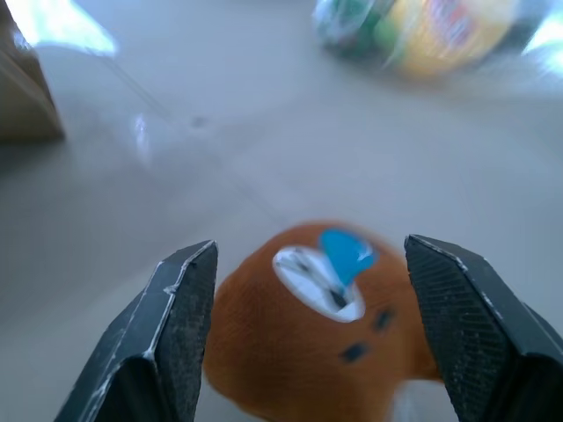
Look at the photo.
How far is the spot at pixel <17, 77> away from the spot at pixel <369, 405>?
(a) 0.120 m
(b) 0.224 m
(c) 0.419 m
(b) 0.224 m
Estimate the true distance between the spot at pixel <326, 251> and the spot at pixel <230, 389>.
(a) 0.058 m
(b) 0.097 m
(a) 0.058 m
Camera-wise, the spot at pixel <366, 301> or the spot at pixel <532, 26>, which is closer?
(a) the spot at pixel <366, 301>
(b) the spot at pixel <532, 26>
(a) the spot at pixel <366, 301>
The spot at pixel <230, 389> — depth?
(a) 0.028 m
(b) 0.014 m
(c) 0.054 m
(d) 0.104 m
(d) 0.104 m
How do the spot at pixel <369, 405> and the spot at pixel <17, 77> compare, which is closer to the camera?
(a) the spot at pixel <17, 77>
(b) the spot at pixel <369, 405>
(b) the spot at pixel <369, 405>
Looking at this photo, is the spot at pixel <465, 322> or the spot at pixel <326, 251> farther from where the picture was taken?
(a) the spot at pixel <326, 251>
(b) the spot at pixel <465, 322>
(a) the spot at pixel <326, 251>
